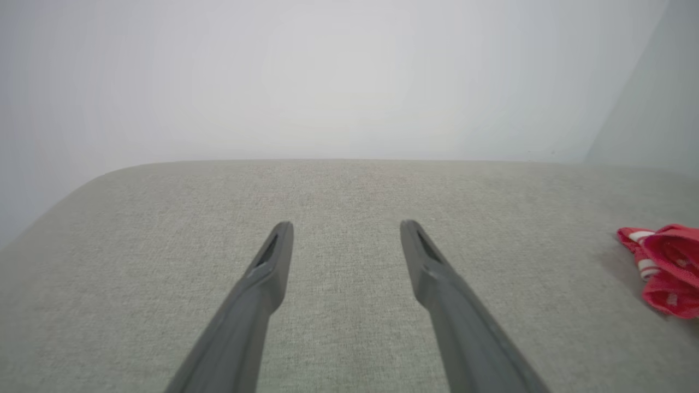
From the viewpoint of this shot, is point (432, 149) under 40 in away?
yep

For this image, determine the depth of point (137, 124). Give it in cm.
about 50.9 cm

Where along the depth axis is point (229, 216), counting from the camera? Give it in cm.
about 28.1 cm

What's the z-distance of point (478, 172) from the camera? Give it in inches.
about 15.1 in

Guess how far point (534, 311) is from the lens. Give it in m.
about 0.195 m

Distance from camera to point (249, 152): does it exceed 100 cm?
nope

